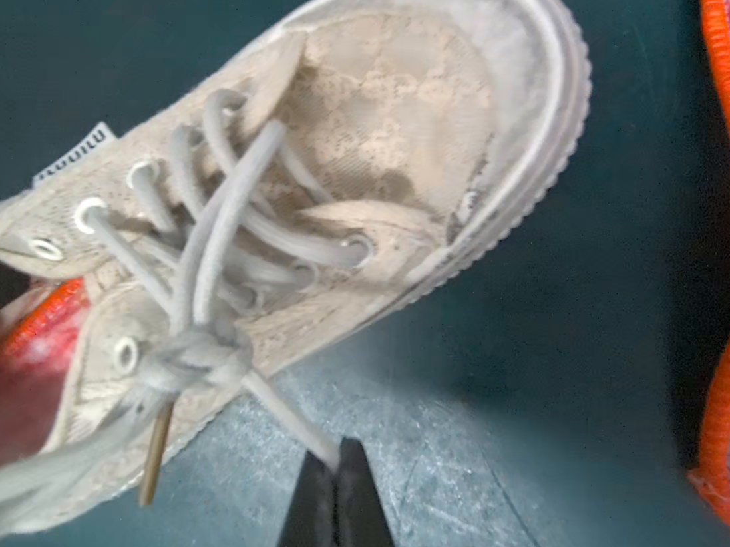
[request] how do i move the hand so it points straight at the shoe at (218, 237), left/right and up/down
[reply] left 2.9 cm, then up 3.7 cm
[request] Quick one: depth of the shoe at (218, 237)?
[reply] about 10.4 cm
